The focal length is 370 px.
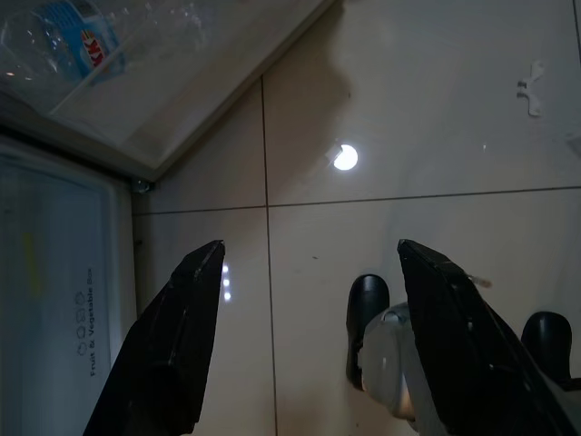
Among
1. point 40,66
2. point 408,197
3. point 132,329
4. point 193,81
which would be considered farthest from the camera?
point 408,197

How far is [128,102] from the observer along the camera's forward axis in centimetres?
40.0

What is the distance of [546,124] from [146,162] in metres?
0.647

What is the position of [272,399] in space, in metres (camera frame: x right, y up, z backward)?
(-0.036, -0.309, -0.627)

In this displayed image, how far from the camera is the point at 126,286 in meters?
0.614

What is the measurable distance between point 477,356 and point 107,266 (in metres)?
0.598

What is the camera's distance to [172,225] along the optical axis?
2.176ft

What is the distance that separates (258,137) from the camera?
65.5 cm

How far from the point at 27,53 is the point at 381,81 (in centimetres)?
50.6

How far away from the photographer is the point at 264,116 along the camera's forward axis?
2.148ft

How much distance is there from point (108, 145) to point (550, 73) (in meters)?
0.684

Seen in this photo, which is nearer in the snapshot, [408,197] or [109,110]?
[109,110]

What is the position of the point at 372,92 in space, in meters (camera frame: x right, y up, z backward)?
(0.134, 0.213, -0.630)

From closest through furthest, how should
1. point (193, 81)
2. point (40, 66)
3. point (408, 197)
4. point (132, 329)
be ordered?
point (132, 329) → point (40, 66) → point (193, 81) → point (408, 197)

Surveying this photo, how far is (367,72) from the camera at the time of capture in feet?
2.075

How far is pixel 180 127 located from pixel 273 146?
0.169 m

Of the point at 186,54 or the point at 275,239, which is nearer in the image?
the point at 186,54

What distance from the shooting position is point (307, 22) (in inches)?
23.43

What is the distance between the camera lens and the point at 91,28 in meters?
0.294

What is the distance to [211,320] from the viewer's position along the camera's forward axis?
0.096m

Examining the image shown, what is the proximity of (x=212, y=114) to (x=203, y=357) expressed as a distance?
1.806 feet

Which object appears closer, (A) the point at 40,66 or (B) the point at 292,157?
(A) the point at 40,66

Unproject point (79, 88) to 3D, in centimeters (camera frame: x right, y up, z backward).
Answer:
(-19.7, 11.8, -33.8)
